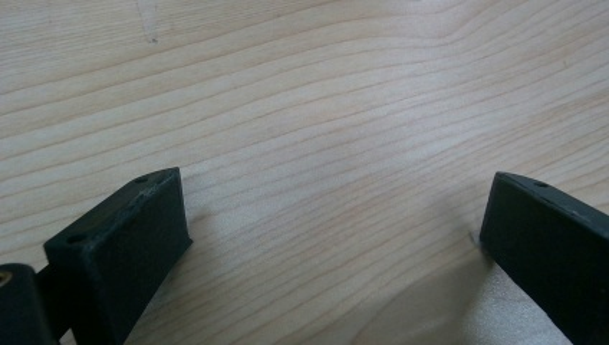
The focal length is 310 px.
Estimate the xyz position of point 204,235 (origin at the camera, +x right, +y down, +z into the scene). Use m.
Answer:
(-0.032, 0.020, 0.101)

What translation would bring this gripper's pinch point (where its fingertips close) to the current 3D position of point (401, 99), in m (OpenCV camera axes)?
(0.028, -0.036, 0.009)

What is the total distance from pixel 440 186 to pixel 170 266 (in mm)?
88

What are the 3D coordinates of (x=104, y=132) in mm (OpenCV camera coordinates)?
(-75, -15, 116)

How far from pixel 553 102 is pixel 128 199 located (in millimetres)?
152

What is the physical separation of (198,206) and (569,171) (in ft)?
0.431

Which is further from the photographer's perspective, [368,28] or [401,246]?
[368,28]

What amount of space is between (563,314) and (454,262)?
33 mm

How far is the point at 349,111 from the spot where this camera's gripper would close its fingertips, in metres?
0.033

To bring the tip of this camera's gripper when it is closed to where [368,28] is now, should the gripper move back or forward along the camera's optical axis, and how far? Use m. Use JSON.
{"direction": "forward", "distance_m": 0.025}

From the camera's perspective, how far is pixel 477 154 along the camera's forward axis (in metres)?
0.113

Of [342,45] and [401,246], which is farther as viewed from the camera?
[342,45]

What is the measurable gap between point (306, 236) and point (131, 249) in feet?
0.169

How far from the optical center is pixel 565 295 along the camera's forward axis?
0.065m

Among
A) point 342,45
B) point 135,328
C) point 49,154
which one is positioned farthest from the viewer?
point 342,45

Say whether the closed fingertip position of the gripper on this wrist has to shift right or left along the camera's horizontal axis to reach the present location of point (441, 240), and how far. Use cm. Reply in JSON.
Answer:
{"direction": "right", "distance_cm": 3.5}

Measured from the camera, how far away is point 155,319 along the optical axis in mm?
91

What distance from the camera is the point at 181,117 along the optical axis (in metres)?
0.119

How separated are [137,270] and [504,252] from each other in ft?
0.294

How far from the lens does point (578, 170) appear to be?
0.366ft

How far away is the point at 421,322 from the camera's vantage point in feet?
0.299

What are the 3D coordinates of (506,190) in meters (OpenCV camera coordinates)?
(0.051, 0.004, 0.079)

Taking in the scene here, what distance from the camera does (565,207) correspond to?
0.065 metres

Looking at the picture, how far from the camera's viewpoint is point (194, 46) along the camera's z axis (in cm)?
13.3

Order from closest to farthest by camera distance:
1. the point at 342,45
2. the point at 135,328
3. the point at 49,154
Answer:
the point at 135,328
the point at 49,154
the point at 342,45

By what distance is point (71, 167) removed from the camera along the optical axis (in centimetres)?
11.0
